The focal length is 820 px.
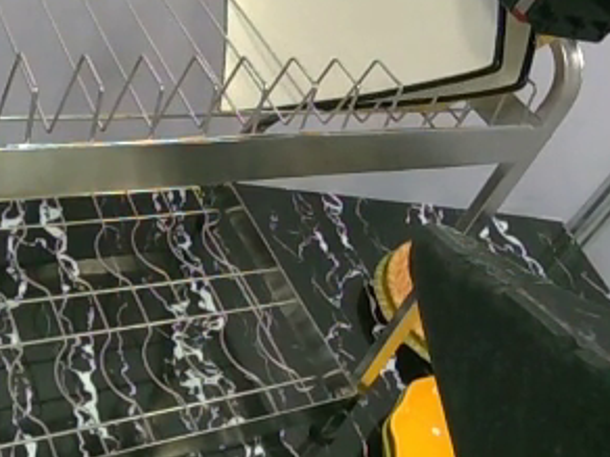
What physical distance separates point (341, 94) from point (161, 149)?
0.502 feet

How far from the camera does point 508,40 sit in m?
0.424

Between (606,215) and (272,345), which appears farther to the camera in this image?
(606,215)

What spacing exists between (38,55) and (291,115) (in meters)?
0.370

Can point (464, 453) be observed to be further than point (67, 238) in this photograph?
No

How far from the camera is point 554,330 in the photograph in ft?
0.328

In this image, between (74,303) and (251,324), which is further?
(251,324)

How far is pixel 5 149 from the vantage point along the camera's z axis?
323mm

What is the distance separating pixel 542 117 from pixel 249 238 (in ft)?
1.414

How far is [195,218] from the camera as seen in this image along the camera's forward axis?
0.887 m

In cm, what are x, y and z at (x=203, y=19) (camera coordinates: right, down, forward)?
(-10.0, -20.7, 78.7)

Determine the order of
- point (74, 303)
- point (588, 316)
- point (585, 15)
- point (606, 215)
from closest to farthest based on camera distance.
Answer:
point (588, 316) → point (585, 15) → point (74, 303) → point (606, 215)

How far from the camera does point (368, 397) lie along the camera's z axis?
814 millimetres

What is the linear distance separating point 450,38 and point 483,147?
93mm

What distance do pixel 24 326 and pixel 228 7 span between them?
34.0 cm

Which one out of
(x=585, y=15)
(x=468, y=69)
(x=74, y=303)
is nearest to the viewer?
(x=585, y=15)

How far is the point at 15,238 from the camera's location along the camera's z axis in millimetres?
762

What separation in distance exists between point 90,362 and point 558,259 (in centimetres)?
66.7

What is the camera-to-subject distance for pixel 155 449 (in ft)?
2.187

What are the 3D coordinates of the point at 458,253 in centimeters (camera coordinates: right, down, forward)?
(2.4, 0.4, 13.3)

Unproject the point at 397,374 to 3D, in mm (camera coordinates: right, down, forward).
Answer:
(90, 144, 851)

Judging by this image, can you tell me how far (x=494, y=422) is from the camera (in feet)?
0.390

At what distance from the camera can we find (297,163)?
0.425 meters
